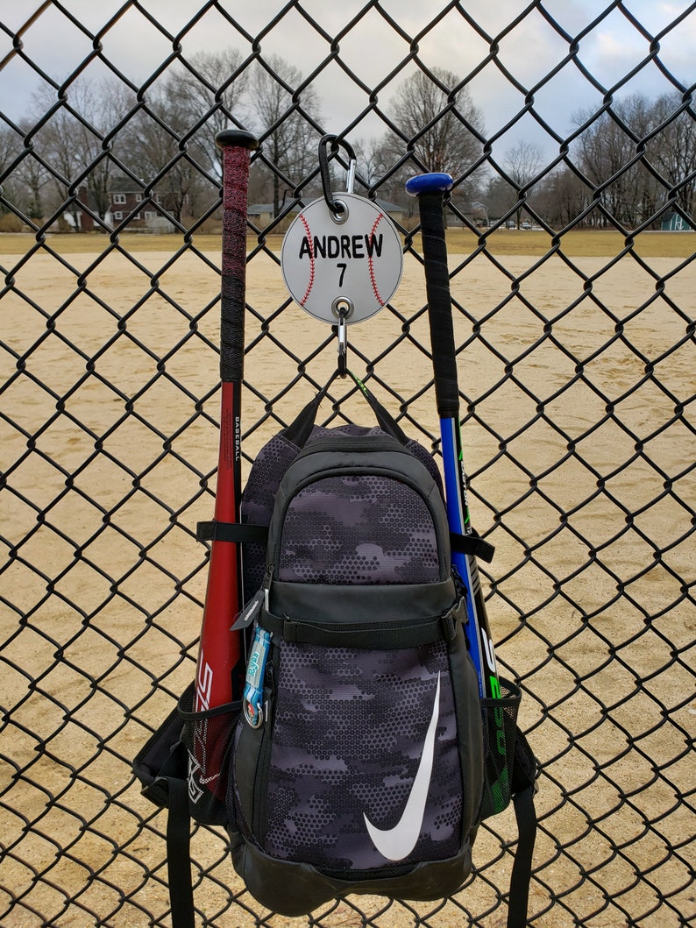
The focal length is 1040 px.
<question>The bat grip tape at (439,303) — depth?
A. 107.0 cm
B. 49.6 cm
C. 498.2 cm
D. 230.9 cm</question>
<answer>A. 107.0 cm</answer>
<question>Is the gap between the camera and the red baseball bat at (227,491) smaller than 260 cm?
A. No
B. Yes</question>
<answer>B. Yes</answer>
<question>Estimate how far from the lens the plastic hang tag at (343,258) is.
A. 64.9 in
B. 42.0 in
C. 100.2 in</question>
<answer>B. 42.0 in</answer>
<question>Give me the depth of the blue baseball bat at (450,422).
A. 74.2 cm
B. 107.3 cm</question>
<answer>B. 107.3 cm</answer>
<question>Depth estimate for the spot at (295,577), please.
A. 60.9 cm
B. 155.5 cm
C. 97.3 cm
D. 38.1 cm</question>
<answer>C. 97.3 cm</answer>
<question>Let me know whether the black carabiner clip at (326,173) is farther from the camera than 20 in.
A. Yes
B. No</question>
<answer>A. Yes</answer>
